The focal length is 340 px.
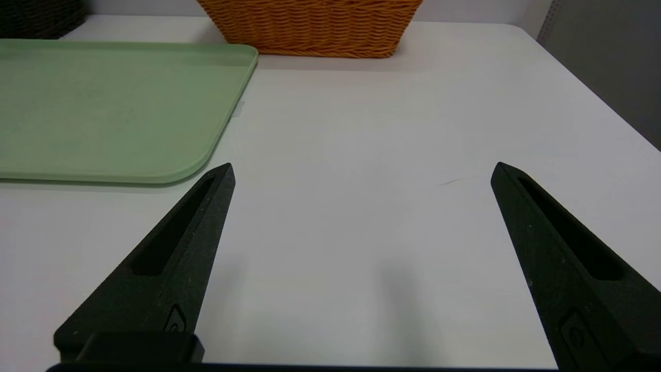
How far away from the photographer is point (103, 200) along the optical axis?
0.250 metres

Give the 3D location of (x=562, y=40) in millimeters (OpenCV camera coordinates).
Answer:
(459, -297, 665)

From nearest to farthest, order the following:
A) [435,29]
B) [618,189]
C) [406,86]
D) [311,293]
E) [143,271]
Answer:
1. [143,271]
2. [311,293]
3. [618,189]
4. [406,86]
5. [435,29]

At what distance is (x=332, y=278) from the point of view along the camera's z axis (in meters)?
0.204

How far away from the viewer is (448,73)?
41.8cm

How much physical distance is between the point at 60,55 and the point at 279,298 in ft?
1.580

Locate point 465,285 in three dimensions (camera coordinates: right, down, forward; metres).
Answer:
(0.080, 0.059, 0.202)

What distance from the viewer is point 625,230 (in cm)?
23.4

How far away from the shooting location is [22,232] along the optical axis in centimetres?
22.8

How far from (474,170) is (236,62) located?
320mm

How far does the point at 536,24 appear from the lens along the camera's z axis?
0.570 meters

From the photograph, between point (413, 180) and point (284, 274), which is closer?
point (284, 274)

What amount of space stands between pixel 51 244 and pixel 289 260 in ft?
0.525

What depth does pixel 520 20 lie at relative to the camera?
0.565 m

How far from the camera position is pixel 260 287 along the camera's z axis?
20.0 centimetres

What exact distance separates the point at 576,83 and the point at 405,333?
0.392 m

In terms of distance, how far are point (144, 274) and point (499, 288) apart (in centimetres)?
19.4

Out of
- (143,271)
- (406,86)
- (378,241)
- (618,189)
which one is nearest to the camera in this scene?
(143,271)

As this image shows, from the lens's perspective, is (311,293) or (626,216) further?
(626,216)

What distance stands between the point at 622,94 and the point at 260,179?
0.770 m

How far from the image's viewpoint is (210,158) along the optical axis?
28.9 centimetres

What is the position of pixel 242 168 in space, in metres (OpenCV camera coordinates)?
(-0.075, -0.016, 0.279)

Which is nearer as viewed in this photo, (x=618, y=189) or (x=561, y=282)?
(x=561, y=282)
